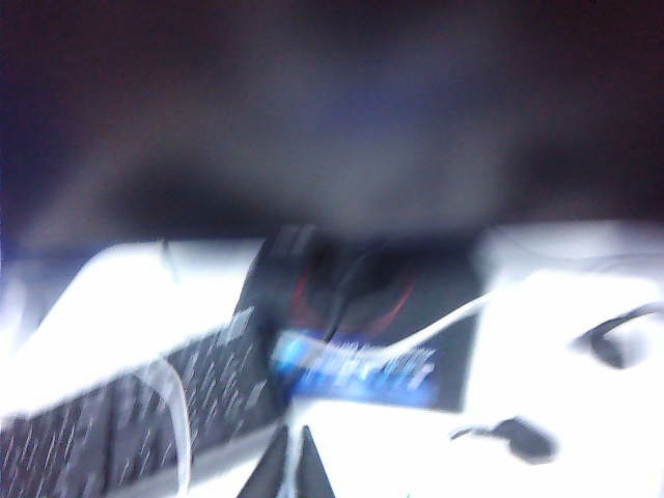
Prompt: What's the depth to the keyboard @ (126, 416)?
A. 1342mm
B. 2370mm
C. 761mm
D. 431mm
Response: D

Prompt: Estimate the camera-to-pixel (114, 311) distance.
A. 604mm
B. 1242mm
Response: A

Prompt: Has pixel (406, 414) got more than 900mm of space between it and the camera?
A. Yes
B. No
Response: B

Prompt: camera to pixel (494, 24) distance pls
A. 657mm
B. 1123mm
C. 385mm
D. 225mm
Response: D

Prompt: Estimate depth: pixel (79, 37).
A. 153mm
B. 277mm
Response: B

